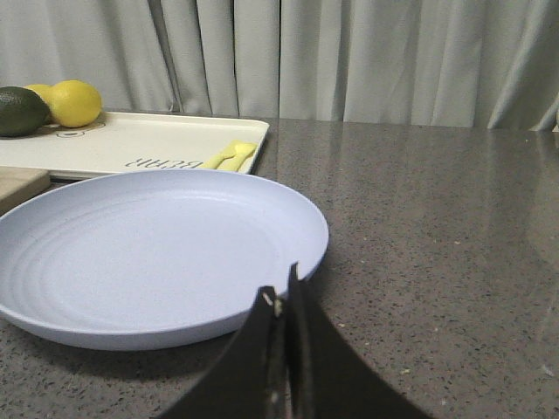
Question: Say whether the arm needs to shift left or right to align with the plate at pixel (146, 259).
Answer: Left

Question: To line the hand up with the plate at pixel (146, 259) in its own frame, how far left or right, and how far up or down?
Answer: 0.097 meters to the left, 0.077 meters down

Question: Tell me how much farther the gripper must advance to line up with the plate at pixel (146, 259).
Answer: 0.174 meters

